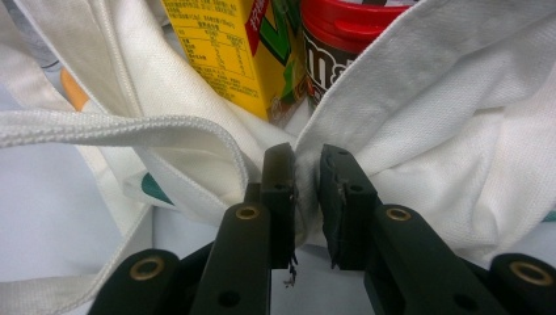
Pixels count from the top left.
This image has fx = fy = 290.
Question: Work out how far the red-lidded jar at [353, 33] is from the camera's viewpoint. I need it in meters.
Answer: 0.089 m

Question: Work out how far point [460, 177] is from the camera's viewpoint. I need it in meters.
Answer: 0.111 m

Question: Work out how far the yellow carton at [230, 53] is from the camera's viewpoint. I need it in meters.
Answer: 0.120 m

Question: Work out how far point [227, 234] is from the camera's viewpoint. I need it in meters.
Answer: 0.062 m

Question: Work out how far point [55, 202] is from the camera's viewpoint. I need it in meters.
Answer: 0.154 m

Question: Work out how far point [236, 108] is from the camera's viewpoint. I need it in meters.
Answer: 0.138 m

